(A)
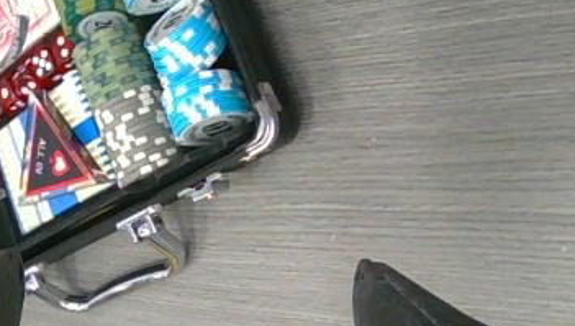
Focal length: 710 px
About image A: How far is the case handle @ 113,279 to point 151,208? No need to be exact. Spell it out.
nine centimetres

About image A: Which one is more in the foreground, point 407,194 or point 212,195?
point 407,194

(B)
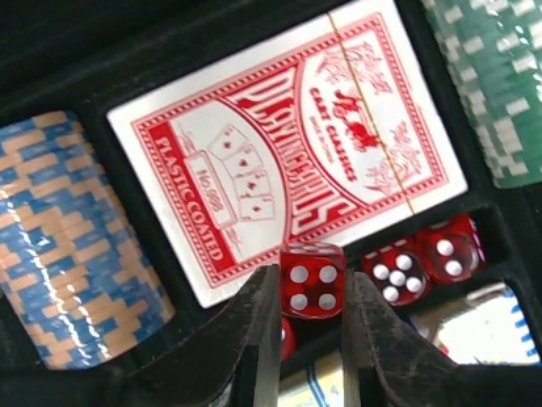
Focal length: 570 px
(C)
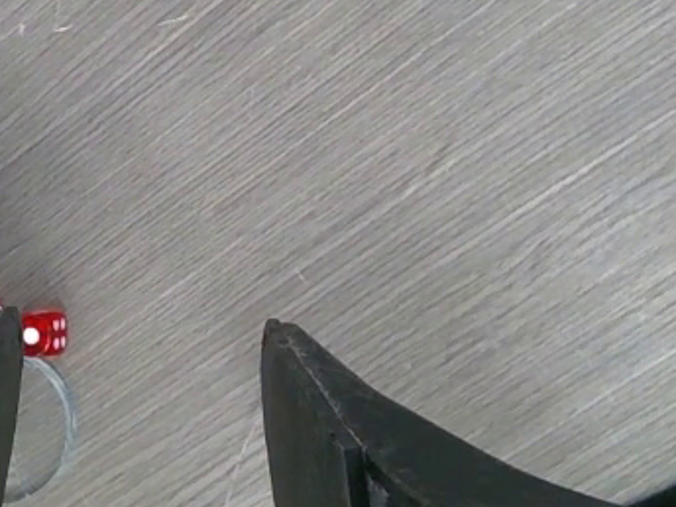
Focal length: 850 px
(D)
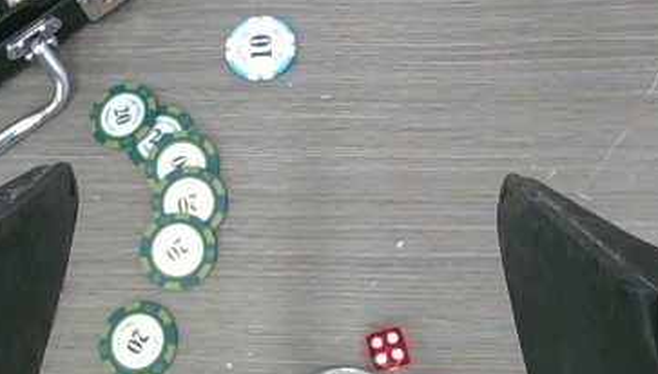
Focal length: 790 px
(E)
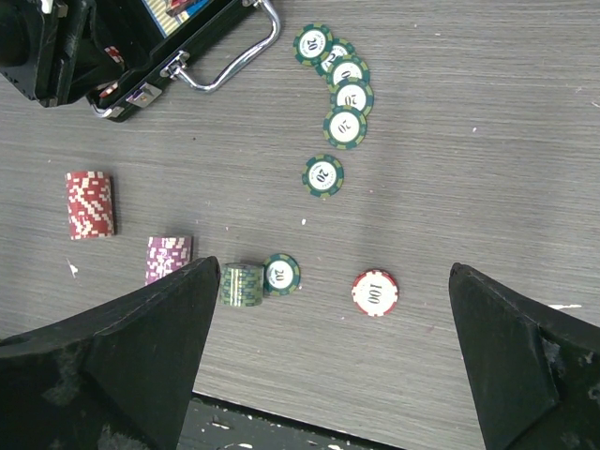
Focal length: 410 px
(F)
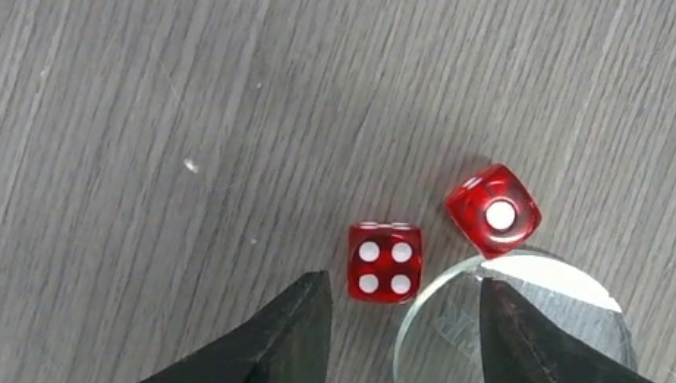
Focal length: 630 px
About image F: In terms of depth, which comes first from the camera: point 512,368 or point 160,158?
point 512,368

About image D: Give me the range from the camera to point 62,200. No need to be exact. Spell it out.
fourteen centimetres

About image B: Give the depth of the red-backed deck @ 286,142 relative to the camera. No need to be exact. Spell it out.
seventeen centimetres

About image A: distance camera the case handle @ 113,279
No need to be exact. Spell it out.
forty-two centimetres

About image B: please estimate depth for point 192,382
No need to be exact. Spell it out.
eight centimetres

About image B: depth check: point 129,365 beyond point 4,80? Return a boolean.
true

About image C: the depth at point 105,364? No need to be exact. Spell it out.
thirty-four centimetres

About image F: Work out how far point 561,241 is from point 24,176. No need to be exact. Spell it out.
fourteen centimetres

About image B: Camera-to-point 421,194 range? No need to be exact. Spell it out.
seventeen centimetres

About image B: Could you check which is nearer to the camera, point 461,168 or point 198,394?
point 198,394

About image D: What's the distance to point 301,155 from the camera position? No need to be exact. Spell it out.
forty-two centimetres

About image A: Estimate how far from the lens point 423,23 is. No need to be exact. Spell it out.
thirty-one centimetres

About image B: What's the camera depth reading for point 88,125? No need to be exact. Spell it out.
seventeen centimetres

